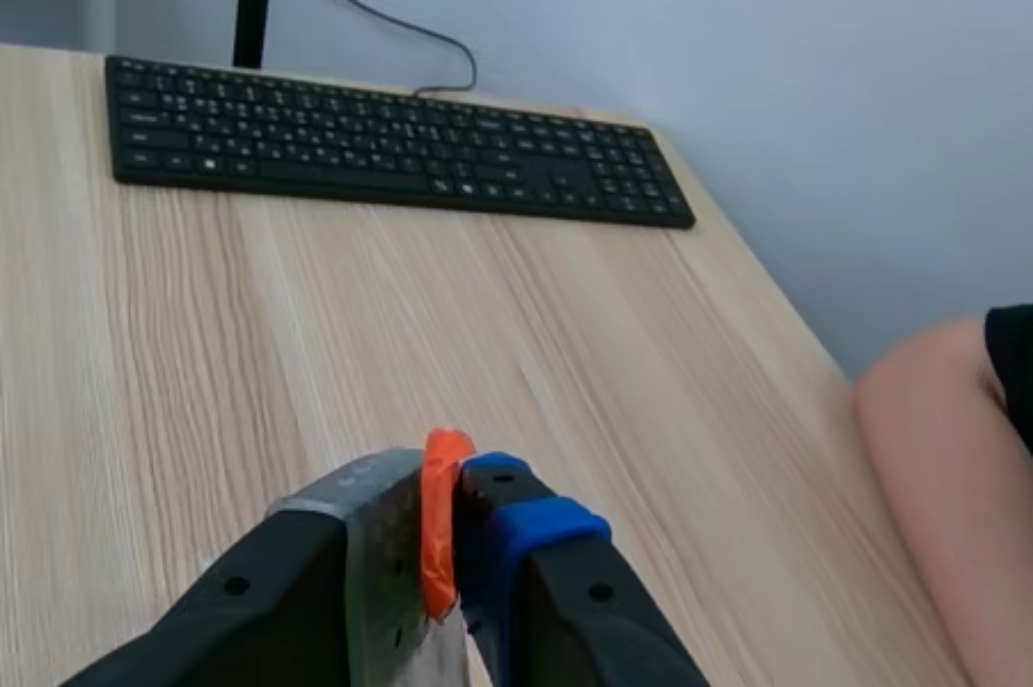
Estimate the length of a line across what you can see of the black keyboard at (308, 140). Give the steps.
Actual size ~ 40.5 cm
Edges: (109, 118), (673, 181)
Apparent size = sqrt((673 - 109)**2 + (181 - 118)**2) = 568 px
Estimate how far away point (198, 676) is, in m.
0.07
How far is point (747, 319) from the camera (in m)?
0.64
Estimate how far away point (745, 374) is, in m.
0.60
